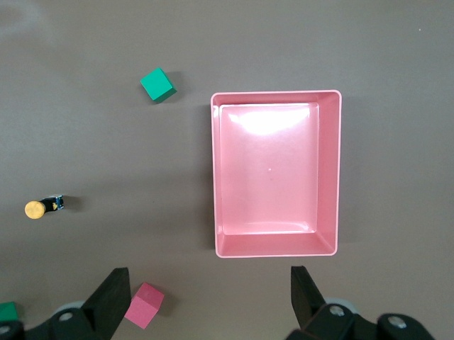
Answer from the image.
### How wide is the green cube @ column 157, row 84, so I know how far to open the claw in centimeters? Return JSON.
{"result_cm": 5.0}

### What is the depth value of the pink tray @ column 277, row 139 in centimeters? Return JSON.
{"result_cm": 61.1}

